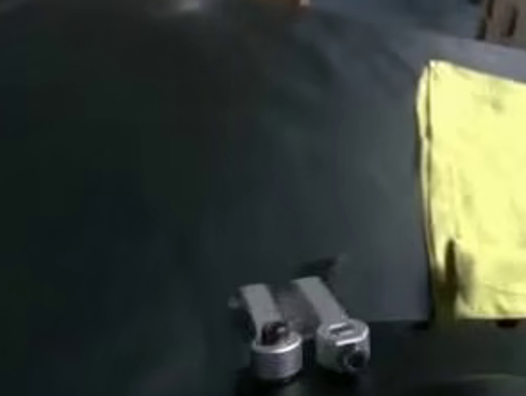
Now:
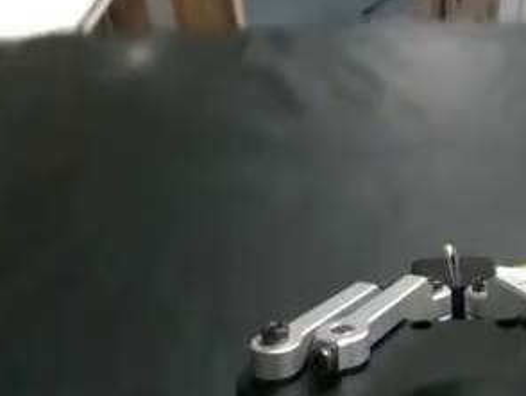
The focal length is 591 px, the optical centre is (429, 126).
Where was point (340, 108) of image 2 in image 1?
[375, 92]
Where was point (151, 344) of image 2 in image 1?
[110, 253]
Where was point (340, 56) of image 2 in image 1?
[388, 49]
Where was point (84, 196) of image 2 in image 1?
[95, 106]
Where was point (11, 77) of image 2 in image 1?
out of view
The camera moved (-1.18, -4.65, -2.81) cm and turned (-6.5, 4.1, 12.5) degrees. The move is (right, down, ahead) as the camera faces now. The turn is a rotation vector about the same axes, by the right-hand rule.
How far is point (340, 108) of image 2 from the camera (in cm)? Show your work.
Same point in image 1: (375, 92)
Lens distortion: small
With the camera's turn undone = (375, 92) rotated by (6.5, -4.1, -12.5) degrees = (318, 41)
Parallax in y = 41 - 108 = -67 px
Pixels from centre = 41 - 126 = -85 px
Depth = (focal length × move down - pixels from centre × move ahead) / parallax = (591 × (-4.65) - (-85) × (-2.81)) / (-67) = (-2748.15 - 238.85) / (-67) = -2987 / (-67) = 44.6 cm
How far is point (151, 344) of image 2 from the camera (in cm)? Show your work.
Same point in image 1: (110, 253)
Lens distortion: small
With the camera's turn undone = (110, 253) rotated by (6.5, -4.1, -12.5) degrees = (91, 260)
Parallax in y = 260 - 344 = -84 px
Pixels from centre = 260 - 126 = 134 px
Depth = (focal length × move down - pixels from centre × move ahead) / parallax = (591 × (-4.65) - 134 × (-2.81)) / (-84) = (-2748.15 - (-376.54)) / (-84) = -2371.61 / (-84) = 28.2 cm
